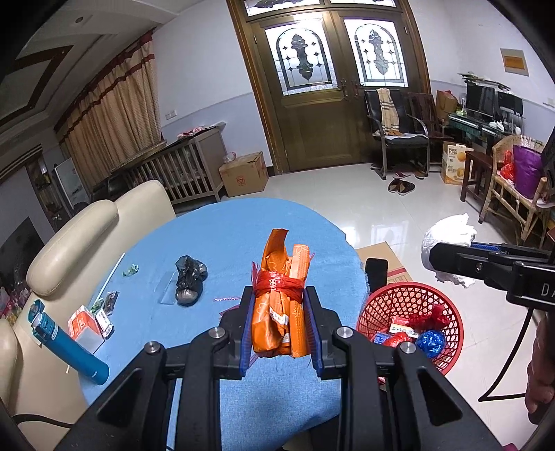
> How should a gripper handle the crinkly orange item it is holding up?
Grip it gently but securely so that the wrapping doesn't tear or slip.
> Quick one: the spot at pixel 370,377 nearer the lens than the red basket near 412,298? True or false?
true
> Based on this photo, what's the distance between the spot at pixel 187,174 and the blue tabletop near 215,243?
6.0 feet
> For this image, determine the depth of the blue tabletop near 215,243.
2.1 feet
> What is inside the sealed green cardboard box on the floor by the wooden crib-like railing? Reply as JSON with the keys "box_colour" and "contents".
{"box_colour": "brown, not green", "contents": "can't be seen"}
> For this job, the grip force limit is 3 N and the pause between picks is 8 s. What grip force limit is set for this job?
The grip force limit is set to 3 N.
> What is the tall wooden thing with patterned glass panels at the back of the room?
A double door
